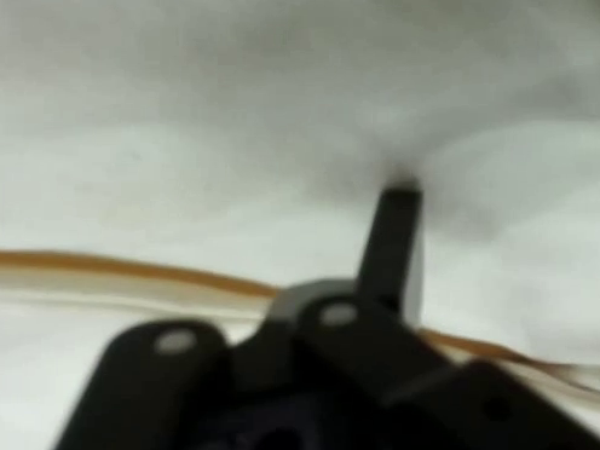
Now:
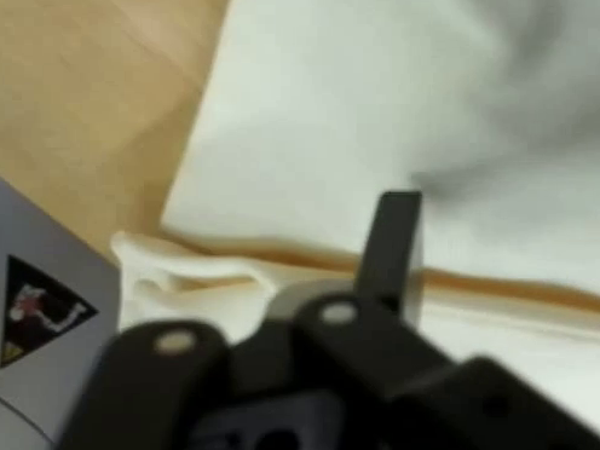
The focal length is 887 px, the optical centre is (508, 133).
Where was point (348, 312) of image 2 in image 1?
on the gripper
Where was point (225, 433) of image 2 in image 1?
on the gripper
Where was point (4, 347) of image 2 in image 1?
out of view
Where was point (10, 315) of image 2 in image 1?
out of view
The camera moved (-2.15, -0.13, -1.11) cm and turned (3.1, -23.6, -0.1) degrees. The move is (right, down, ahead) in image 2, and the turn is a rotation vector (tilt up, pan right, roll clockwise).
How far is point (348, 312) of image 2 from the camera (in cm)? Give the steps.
Same point in image 1: it moves with the camera, so can't triangulate
Estimated depth ≈ 11.3 cm
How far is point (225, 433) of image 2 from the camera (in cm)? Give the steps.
Same point in image 1: it moves with the camera, so can't triangulate
Estimated depth ≈ 10.6 cm
